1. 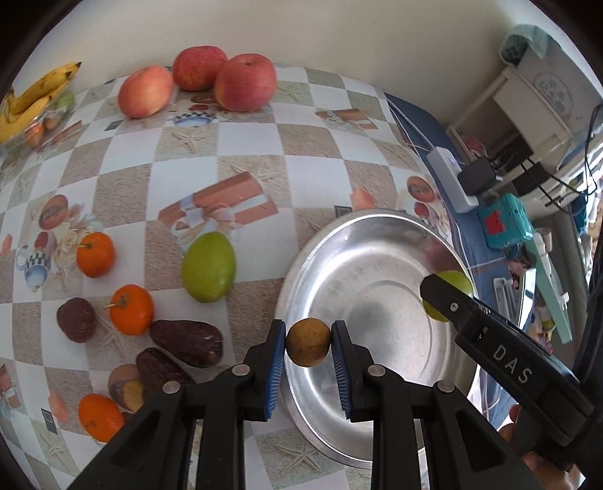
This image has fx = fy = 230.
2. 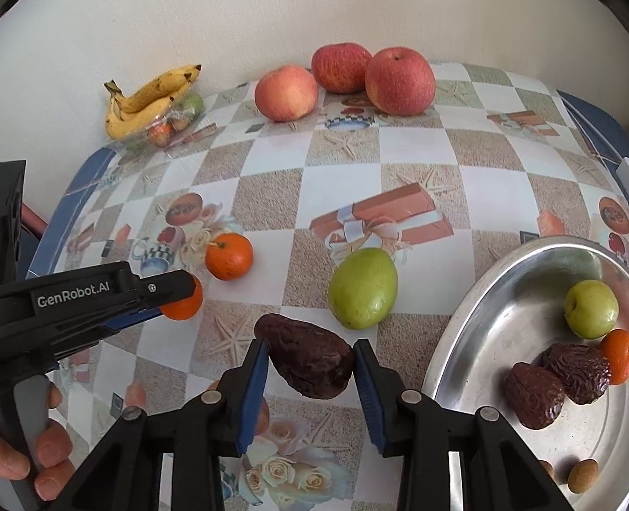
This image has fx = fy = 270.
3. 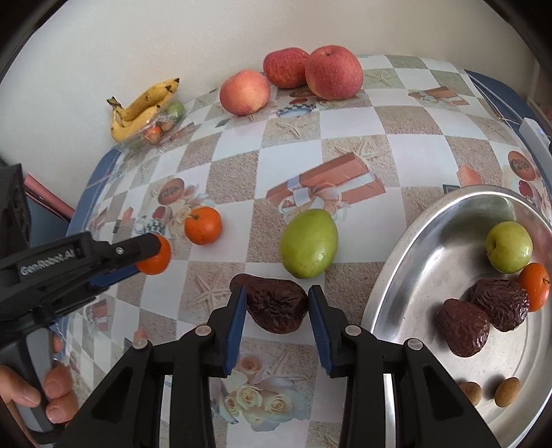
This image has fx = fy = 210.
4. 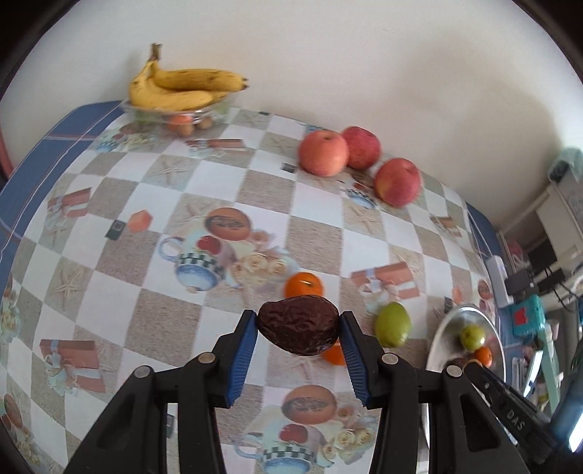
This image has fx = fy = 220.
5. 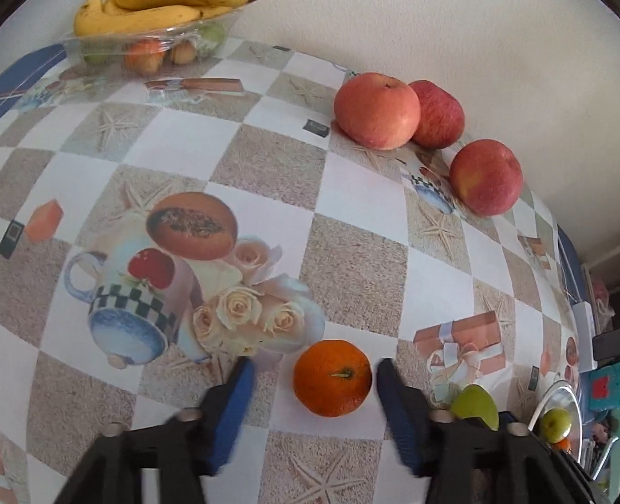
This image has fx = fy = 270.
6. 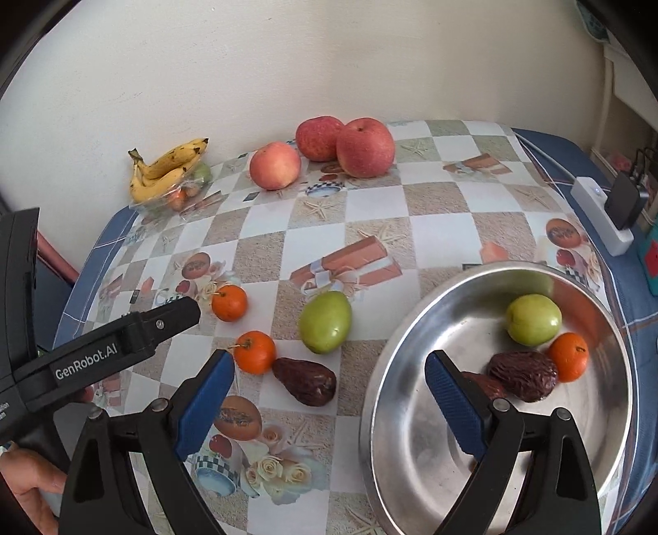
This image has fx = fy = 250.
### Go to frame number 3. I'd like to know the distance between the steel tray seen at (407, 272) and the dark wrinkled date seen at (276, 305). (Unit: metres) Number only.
0.083

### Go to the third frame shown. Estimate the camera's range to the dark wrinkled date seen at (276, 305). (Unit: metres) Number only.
0.107

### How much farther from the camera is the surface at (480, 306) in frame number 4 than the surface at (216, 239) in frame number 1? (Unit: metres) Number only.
0.135

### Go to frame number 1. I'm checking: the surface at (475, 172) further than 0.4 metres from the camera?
no

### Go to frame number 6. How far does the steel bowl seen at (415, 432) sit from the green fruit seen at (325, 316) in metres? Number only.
0.106

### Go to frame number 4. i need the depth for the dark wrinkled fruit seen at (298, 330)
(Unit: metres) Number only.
0.103

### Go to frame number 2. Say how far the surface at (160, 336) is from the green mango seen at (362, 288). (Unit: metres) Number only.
0.168

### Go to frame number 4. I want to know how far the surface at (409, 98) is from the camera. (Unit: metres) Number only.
0.299

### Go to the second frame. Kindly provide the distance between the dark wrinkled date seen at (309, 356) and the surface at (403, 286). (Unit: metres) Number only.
0.087

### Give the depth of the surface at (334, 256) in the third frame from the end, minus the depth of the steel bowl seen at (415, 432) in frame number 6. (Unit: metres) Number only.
0.101

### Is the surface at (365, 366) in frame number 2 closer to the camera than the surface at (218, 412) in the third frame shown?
yes

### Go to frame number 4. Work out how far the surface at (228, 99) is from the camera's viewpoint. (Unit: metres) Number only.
0.279

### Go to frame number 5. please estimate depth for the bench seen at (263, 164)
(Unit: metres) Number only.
0.165

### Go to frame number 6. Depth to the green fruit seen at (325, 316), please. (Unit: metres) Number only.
0.175

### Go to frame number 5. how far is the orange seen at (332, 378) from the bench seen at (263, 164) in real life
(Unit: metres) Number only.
0.130

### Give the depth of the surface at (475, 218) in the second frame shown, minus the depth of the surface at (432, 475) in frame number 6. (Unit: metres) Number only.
0.044

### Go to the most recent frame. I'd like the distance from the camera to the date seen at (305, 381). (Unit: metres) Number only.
0.156

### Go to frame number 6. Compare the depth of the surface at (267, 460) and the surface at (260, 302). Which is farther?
surface at (260, 302)

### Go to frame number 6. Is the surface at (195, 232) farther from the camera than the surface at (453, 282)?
yes

